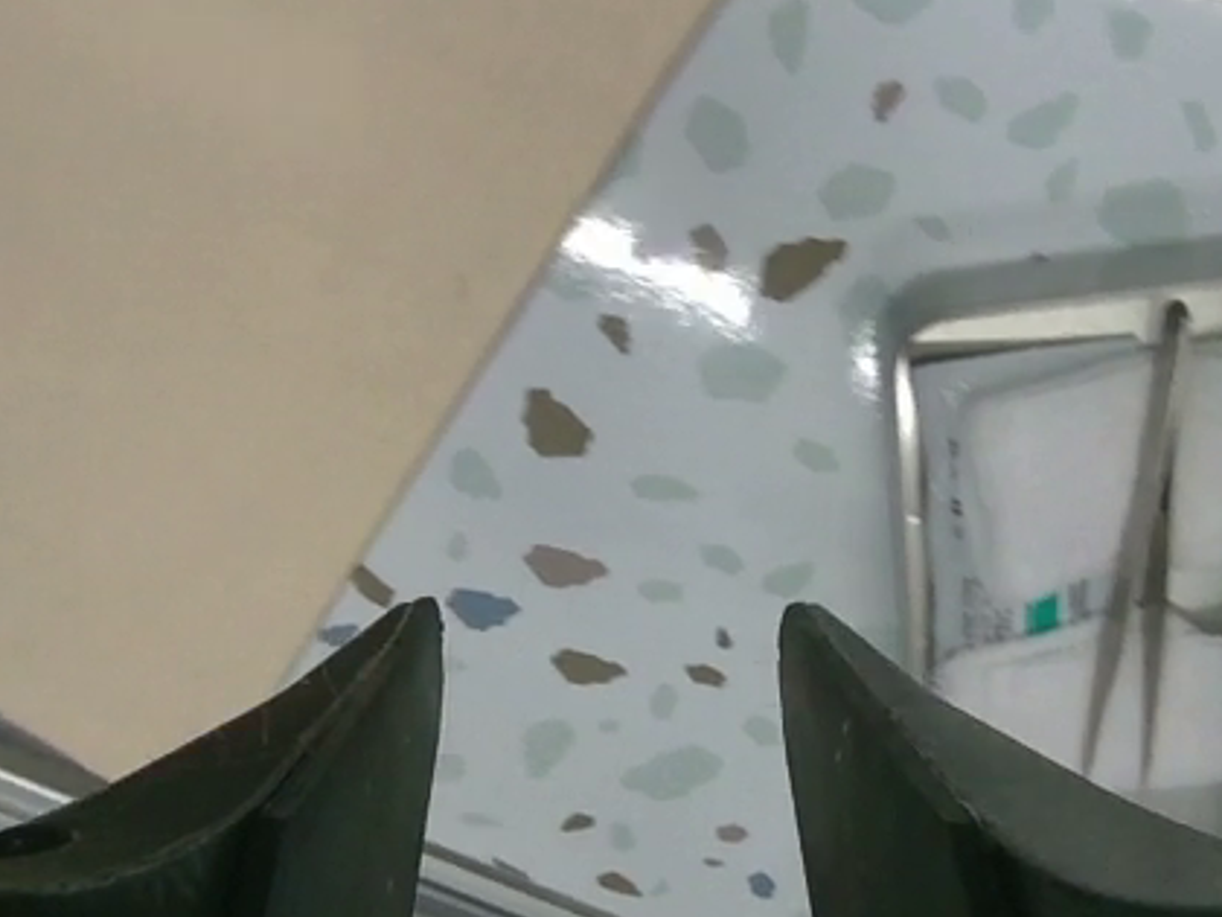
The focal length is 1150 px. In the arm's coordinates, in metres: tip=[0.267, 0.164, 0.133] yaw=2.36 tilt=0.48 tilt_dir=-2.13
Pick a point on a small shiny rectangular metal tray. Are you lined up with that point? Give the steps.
Small shiny rectangular metal tray: at (1051, 312)
Spot straight below the gripper: (676, 355)
Gap right in the image ≈ 0.081 m
Gap up in the image ≈ 0.015 m
Image right, in the arm's axes = (cos(yaw), sin(yaw)) = (cos(2.36), sin(2.36)) = (-0.710, 0.704)
Image up, in the arm's axes = (-sin(yaw), cos(yaw)) = (-0.704, -0.710)
Move = gap right × image right + gap up × image up = 0.081 × (-0.710, 0.704) + 0.015 × (-0.704, -0.710) = (-0.068, 0.046) m
New position = tip + move = (0.267, 0.164) + (-0.068, 0.046) = (0.199, 0.210) m
Length of the move = √((-0.068)² + 0.046²) = 0.082 m
Lined up (within 0.02 m)? 0.082 ≥ 0.02, so no
